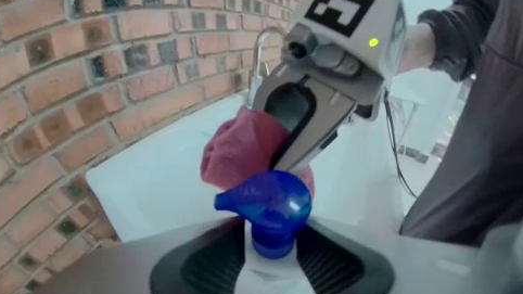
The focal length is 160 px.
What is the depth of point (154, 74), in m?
0.296
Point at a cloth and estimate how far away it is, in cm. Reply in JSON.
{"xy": [241, 149], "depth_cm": 12.1}
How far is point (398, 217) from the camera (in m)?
0.213
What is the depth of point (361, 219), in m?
0.228
